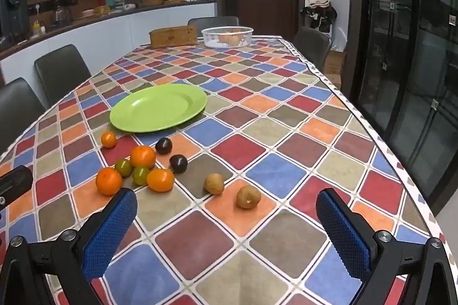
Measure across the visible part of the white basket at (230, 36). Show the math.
True size ≈ 22.8 cm
Edge pixels: (203, 38), (251, 36)
Apparent size = √((251 - 203)² + (38 - 36)²) = 48 px
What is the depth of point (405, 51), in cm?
105.8
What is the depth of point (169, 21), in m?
1.964
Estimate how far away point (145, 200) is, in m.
0.264
